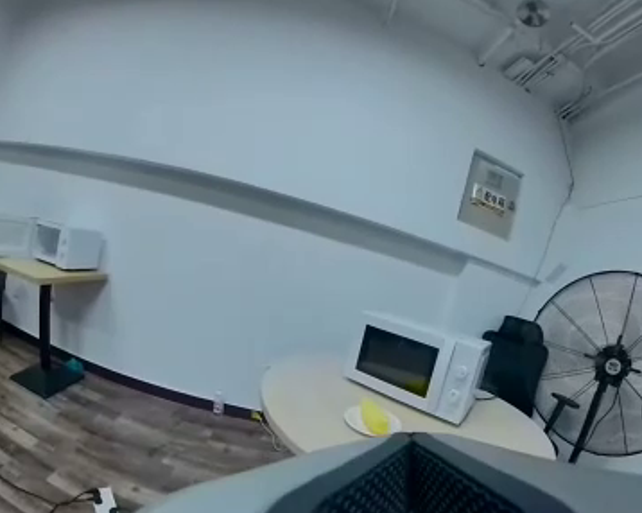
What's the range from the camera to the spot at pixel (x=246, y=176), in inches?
around 65.6 in
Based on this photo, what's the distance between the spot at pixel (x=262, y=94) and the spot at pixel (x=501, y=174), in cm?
around 173.0 cm
